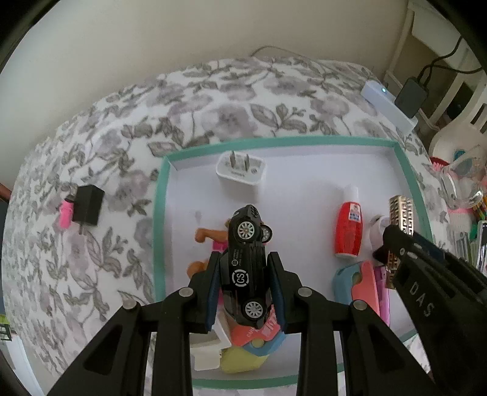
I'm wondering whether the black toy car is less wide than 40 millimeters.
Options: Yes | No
Yes

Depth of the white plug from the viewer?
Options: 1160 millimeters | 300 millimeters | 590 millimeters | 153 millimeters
153 millimeters

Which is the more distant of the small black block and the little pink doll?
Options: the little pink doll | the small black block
the small black block

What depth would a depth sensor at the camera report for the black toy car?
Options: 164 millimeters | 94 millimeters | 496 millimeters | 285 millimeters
94 millimeters

